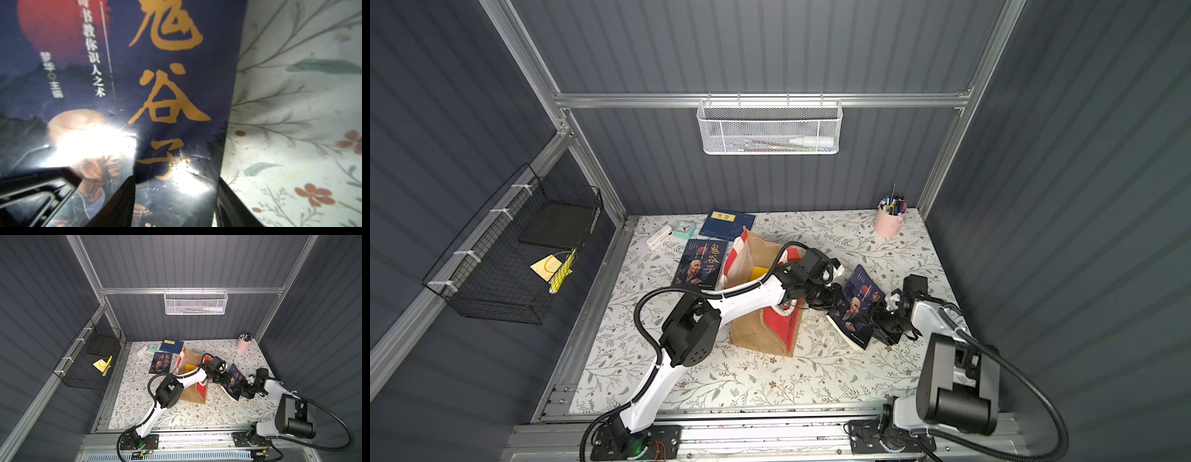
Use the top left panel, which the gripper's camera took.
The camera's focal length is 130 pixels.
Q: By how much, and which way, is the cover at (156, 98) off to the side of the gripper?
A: Left by 1.1 centimeters
